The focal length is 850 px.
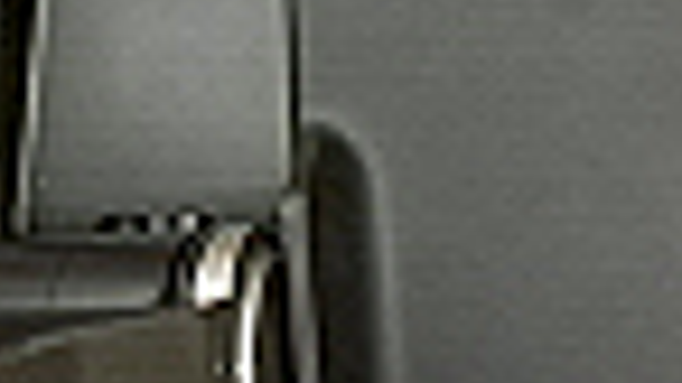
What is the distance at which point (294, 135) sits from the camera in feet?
1.46

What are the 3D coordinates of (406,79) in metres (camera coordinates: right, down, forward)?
(0.031, -0.055, 0.417)

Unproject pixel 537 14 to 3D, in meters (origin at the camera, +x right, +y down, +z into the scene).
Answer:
(0.091, -0.084, 0.408)

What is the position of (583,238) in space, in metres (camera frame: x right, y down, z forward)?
(0.106, 0.020, 0.400)

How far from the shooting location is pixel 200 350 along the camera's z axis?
0.32 meters

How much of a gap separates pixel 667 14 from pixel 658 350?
0.484 ft

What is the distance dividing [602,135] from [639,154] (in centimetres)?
1.7

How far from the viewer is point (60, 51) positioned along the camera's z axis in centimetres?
50.4

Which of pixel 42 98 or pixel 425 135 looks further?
pixel 42 98

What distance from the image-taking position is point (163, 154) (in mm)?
477

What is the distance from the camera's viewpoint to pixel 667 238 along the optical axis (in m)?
0.39

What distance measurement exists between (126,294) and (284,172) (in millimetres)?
146

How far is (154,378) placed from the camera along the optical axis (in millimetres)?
294

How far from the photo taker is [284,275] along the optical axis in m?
0.38

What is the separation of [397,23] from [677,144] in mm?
136

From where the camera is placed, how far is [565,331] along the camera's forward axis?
0.40 m

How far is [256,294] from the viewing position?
35.2cm

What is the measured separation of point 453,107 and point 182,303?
16.4 centimetres

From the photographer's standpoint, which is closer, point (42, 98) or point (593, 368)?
point (593, 368)

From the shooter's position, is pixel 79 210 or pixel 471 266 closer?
pixel 471 266

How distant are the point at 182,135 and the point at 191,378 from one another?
193mm
